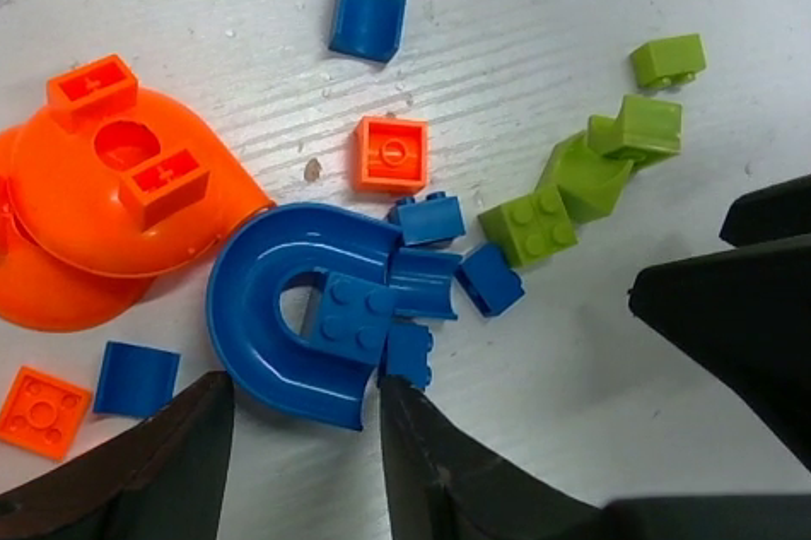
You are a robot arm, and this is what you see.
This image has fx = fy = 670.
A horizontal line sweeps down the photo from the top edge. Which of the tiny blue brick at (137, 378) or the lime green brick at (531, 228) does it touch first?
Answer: the lime green brick
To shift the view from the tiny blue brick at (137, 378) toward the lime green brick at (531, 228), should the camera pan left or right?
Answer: right
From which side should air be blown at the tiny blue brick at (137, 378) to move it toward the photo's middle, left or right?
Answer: left
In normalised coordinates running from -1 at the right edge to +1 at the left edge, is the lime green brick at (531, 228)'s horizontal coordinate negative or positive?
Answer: negative
